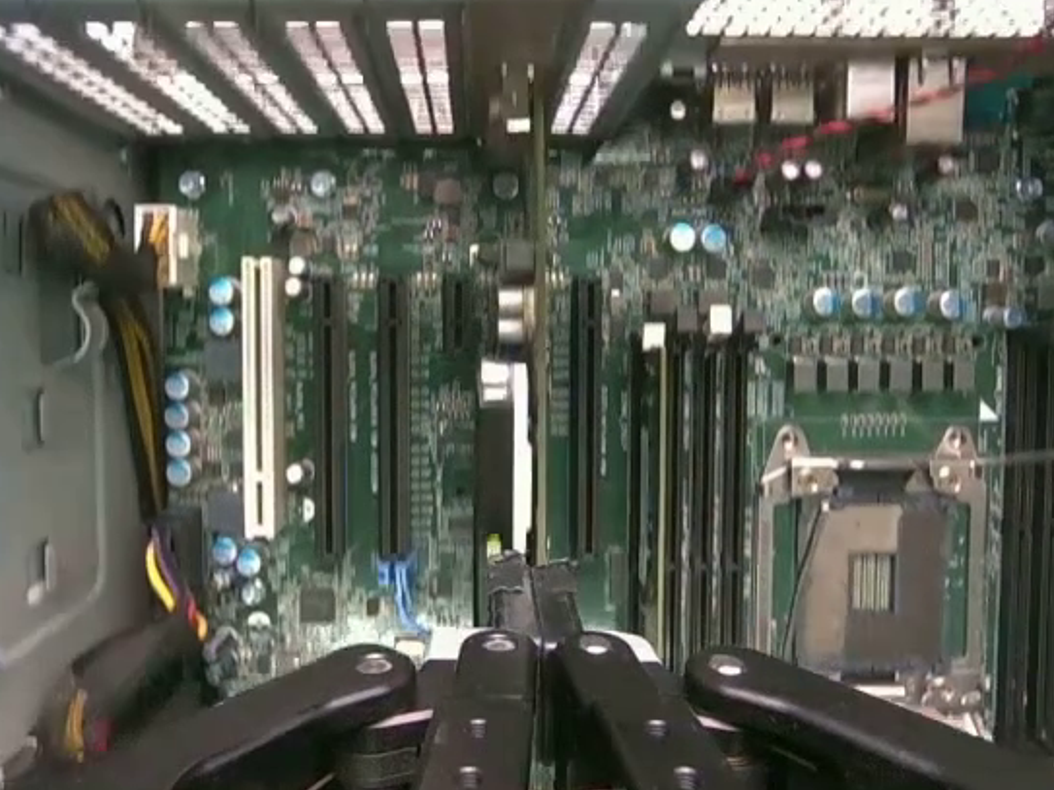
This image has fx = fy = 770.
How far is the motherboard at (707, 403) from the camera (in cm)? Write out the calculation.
Real span ≈ 27.4 cm
Edge pixels: (170, 400), (1009, 405)
Span in pixels = √((1009 − 170)² + (405 − 400)²) = 839 px
Depth = focal length × real span ÷ span in pixels = 770 × 27.4 ÷ 839 = 25.1 cm
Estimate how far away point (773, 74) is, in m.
0.230
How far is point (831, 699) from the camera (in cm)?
9.3
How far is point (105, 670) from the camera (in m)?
0.184
